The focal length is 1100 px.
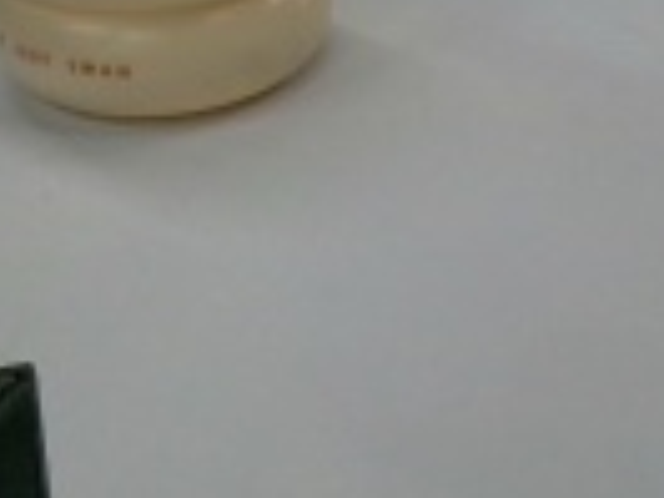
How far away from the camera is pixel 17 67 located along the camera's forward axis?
1.050ft

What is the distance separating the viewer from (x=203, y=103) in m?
0.314

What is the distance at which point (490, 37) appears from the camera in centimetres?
35.6

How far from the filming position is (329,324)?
24.4cm

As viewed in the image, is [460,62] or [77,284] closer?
[77,284]

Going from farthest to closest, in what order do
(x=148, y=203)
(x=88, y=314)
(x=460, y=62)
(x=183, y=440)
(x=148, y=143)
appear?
(x=460, y=62) → (x=148, y=143) → (x=148, y=203) → (x=88, y=314) → (x=183, y=440)

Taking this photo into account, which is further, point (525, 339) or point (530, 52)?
point (530, 52)

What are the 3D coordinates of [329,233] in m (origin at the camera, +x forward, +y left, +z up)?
(0.273, 0.000, 0.003)

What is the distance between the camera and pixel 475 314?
0.244 m

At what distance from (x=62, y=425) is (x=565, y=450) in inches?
3.98

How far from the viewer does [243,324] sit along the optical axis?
0.246 meters

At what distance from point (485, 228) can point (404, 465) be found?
8.2 centimetres

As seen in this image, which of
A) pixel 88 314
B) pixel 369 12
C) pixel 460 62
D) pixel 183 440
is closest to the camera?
pixel 183 440

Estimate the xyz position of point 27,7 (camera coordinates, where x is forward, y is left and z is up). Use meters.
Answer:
(0.309, 0.082, 0.065)

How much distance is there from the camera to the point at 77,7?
30.0 centimetres

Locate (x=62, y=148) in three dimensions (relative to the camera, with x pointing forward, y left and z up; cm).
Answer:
(31.2, 7.4, 2.7)

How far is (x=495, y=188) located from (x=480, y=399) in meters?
0.080

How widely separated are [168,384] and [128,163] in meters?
0.091

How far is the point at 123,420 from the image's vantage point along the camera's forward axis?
0.732 ft

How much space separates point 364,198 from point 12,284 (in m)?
0.089

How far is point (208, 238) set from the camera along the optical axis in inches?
10.74

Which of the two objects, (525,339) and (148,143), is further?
(148,143)
